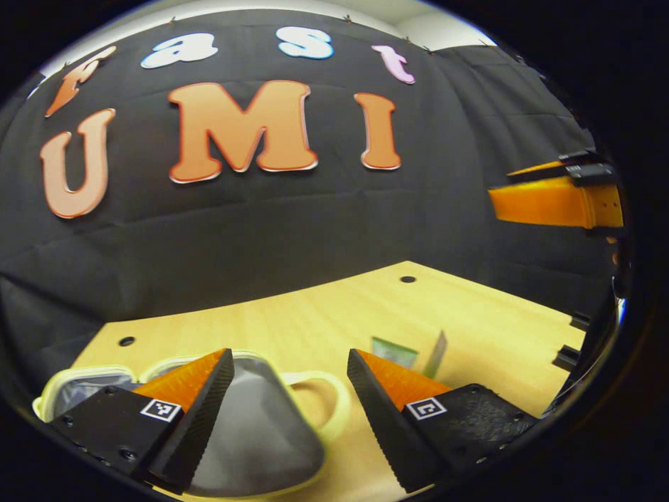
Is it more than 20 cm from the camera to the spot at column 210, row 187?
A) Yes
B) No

A

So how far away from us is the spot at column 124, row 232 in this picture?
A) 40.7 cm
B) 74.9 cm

A

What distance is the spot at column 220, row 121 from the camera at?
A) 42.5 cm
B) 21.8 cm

A

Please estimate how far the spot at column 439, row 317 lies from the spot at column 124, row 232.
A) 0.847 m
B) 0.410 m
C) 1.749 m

A

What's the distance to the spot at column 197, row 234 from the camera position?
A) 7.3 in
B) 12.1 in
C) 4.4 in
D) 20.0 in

D

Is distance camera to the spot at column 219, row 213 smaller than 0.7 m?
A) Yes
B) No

A

